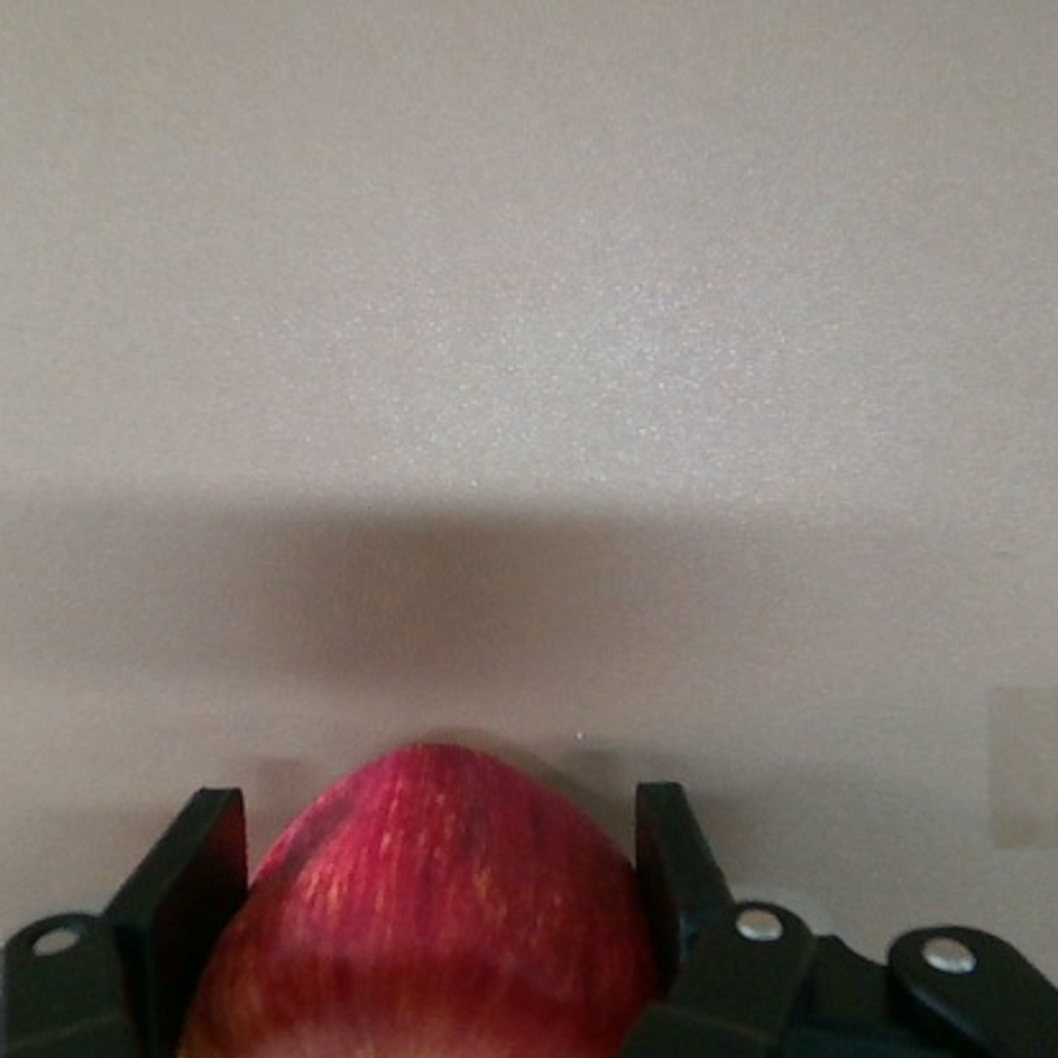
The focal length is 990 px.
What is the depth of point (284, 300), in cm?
17.6
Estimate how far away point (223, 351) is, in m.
0.176
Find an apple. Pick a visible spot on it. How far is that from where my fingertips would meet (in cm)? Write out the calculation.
Where the fingertips would meet: pixel (441, 830), depth ~ 16.4 cm
Apple: pixel (440, 911), depth ~ 11.6 cm
Forward = object depth - fingertip depth = 11.6 - 16.4 = -4.8 cm
Right of the fingertips ~ 0.3 cm
Down from the fingertips ~ -0.9 cm
Straight-line distance = sqrt(forward**2 + right**2 + down**2) = sqrt((-4.8)**2 + 0.3**2 + (-0.9)**2) = 4.9 cm
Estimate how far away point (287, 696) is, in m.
0.175
